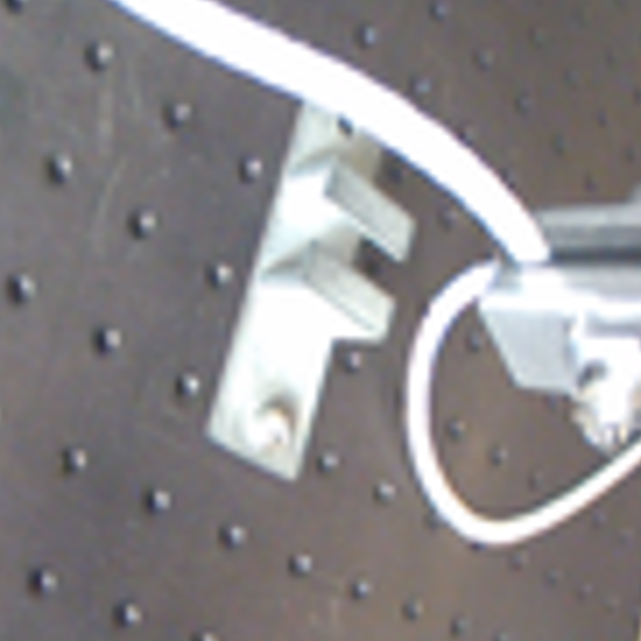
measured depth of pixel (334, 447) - 23 cm
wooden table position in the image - not in frame
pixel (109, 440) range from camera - 19 cm
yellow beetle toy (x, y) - yellow beetle toy not visible
